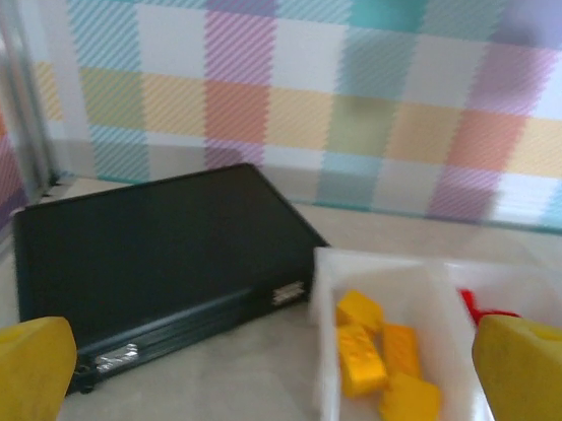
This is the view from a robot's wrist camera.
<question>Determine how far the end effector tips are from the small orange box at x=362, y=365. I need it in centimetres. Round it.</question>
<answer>Approx. 29 cm</answer>
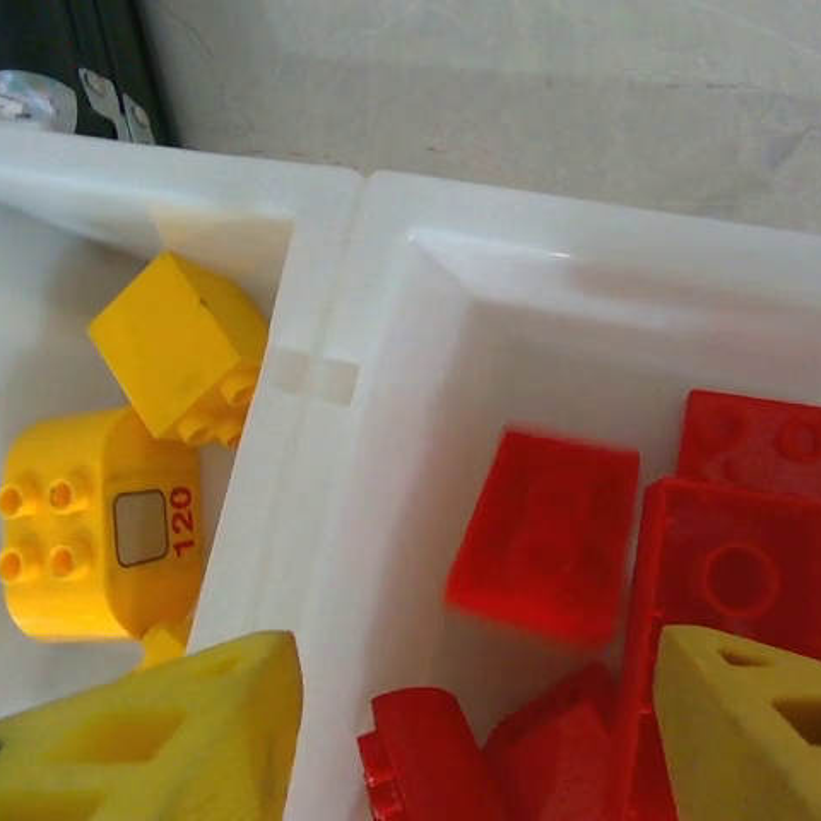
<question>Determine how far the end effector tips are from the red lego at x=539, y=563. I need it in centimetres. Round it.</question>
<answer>Approx. 5 cm</answer>
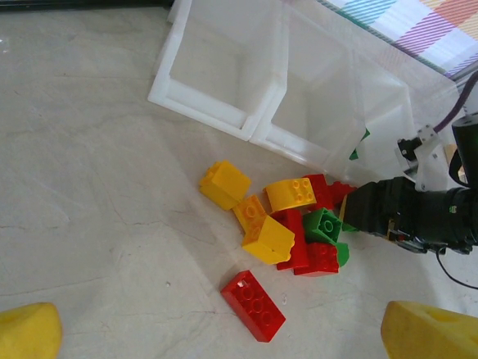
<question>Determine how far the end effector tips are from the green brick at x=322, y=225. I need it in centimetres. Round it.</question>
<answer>Approx. 30 cm</answer>
